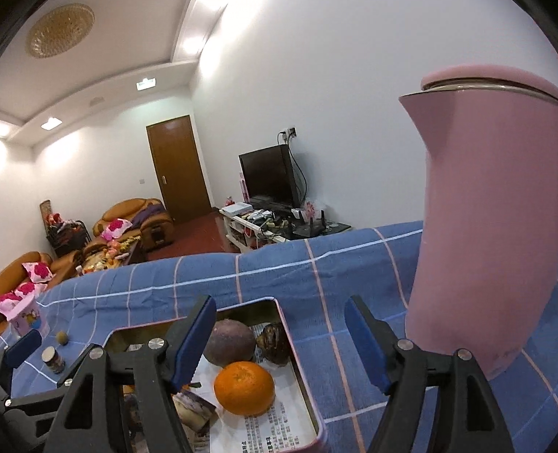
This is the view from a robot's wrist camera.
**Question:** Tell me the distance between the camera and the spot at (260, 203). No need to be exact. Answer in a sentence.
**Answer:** Looking through the camera, the spot at (260, 203) is about 2.0 m away.

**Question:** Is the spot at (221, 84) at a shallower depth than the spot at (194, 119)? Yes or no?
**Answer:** Yes

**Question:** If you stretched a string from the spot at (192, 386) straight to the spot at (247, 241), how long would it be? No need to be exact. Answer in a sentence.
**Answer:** The distance separating the spot at (192, 386) and the spot at (247, 241) is roughly 1.9 m.

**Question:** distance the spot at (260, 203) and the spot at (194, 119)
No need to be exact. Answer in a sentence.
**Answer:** The actual distance between the spot at (260, 203) and the spot at (194, 119) is close to 3.1 m.

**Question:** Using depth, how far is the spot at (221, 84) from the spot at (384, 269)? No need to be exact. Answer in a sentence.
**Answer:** The spot at (384, 269) lies at a distance from the spot at (221, 84) of about 2.9 m.

